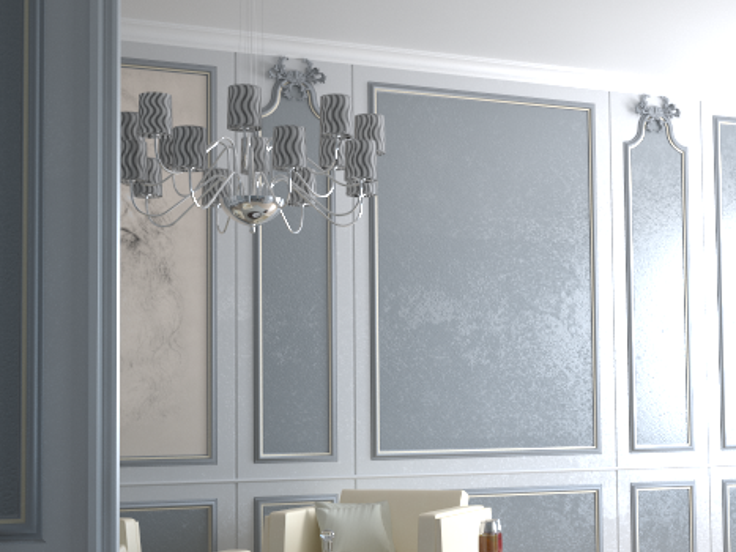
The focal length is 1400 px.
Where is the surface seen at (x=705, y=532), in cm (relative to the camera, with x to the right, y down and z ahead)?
(182, 138, 740)

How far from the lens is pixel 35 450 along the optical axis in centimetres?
254

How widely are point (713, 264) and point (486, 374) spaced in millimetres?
1531

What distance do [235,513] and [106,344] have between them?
392 cm

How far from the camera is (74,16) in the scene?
2664 millimetres

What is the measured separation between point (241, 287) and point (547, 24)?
73.5 inches

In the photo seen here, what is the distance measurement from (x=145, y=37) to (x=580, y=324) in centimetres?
261

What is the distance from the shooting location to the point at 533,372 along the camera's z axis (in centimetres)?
709

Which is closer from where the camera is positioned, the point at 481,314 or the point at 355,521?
the point at 355,521

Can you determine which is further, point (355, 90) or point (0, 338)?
point (355, 90)

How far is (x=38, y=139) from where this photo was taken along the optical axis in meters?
2.60

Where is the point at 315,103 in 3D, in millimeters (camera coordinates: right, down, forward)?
(-246, -827, 6773)

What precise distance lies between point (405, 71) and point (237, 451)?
205 cm

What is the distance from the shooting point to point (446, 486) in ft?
22.5

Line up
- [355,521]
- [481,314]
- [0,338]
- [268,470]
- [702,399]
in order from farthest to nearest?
1. [702,399]
2. [481,314]
3. [268,470]
4. [355,521]
5. [0,338]

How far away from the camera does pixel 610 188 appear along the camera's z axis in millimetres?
7374

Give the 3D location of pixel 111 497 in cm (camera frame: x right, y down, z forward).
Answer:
(-48, 41, 261)

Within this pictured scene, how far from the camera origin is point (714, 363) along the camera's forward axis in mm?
7521

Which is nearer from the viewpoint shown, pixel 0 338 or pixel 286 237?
pixel 0 338

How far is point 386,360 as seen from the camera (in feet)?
22.3

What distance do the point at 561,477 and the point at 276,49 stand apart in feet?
8.43

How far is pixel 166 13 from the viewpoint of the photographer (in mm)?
6309

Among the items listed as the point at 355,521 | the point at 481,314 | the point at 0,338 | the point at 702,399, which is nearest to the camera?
the point at 0,338
